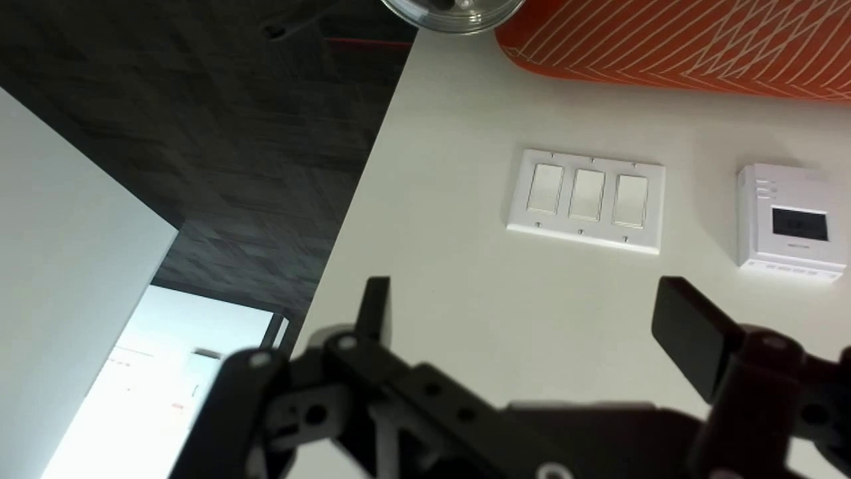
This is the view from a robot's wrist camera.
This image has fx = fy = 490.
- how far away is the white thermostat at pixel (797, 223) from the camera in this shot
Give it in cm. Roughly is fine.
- About 49cm.
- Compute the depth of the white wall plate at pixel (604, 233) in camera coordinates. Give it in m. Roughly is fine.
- About 0.53m.
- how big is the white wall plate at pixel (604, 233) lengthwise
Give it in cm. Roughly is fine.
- About 16cm.
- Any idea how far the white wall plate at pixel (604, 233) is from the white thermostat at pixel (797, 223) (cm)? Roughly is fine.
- About 18cm.
